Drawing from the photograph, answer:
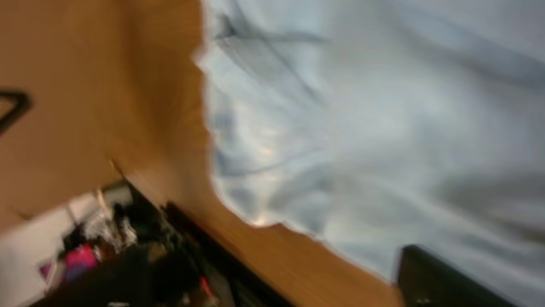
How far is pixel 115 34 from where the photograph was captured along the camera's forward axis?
17.45 inches

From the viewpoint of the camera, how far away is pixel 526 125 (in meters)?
0.105

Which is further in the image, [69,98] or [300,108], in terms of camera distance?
[69,98]

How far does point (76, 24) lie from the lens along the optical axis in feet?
2.077

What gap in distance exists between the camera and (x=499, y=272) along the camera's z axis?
13.2cm

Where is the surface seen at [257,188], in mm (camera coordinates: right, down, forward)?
(-10, 25, 227)

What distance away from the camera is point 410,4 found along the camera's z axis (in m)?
0.118

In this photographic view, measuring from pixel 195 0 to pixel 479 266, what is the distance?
25.1 centimetres

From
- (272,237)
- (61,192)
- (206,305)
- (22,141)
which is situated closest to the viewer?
(272,237)

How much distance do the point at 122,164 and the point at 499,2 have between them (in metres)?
0.838

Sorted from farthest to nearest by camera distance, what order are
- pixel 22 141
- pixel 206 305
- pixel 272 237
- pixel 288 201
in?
1. pixel 22 141
2. pixel 206 305
3. pixel 272 237
4. pixel 288 201

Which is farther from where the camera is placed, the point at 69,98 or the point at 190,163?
the point at 69,98

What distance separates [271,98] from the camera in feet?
0.552

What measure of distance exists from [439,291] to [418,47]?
0.091 meters

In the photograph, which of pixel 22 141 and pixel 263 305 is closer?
pixel 263 305

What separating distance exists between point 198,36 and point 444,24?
197 mm

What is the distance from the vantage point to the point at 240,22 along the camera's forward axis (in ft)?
0.554

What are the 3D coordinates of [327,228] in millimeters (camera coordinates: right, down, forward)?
(29, 39, 165)

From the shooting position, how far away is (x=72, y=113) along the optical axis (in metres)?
0.785

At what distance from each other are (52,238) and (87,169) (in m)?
3.655

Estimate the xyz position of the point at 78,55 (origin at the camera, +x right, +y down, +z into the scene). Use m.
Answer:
(-0.462, -0.234, 0.739)

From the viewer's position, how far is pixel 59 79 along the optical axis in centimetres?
74.8

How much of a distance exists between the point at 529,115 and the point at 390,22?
0.059m
